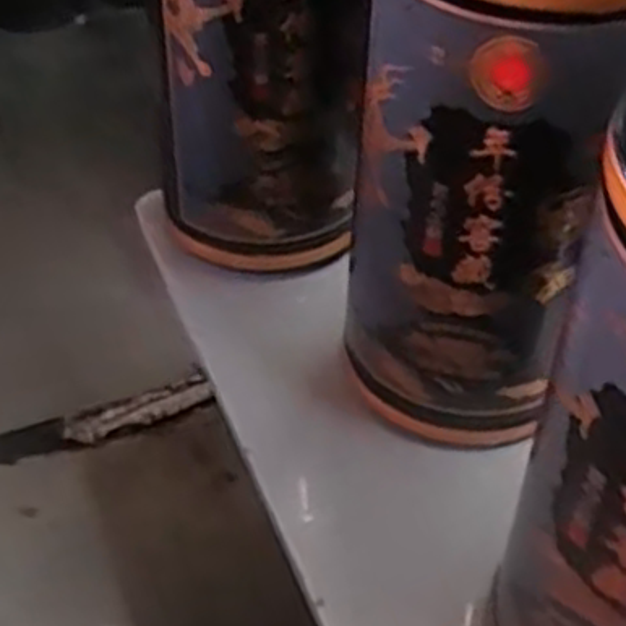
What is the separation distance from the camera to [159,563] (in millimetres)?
443

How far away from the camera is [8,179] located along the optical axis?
61.2cm

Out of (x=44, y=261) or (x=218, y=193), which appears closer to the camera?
(x=218, y=193)

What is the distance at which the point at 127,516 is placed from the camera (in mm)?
462

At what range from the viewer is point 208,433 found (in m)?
0.50

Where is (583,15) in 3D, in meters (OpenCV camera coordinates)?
(0.062, -0.069, 0.241)

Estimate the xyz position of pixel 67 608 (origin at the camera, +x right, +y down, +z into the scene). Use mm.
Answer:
(-95, 114, 427)

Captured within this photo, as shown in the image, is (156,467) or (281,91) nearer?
(281,91)

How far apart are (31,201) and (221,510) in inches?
8.86

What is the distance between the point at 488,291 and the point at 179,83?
0.420 feet

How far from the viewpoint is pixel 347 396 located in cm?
35.0

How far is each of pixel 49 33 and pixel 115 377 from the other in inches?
12.06

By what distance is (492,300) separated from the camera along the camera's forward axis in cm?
30.1

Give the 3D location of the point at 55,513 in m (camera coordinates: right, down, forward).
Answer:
(-0.108, 0.084, 0.462)

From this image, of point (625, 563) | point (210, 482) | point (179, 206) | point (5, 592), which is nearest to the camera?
point (625, 563)

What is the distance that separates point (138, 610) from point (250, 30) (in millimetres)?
232

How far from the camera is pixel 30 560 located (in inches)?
17.43

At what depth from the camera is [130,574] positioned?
0.44 m

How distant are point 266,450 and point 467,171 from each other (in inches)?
4.79

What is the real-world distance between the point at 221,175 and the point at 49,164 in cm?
27.8

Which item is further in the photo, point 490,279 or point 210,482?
point 210,482

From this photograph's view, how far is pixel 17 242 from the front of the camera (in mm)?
572

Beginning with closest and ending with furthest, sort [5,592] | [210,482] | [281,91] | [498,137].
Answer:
[498,137] < [281,91] < [5,592] < [210,482]
